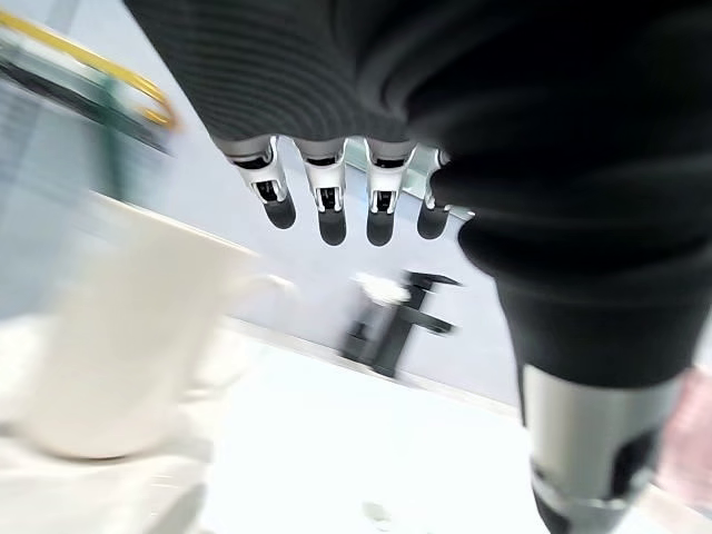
closer to viewer the spot at (517, 417) vs the spot at (184, 269): The spot at (184, 269).
estimated depth of the spot at (434, 266): 64 centimeters.
farther from camera (the spot at (347, 392) vs the spot at (128, 478)): The spot at (347, 392).
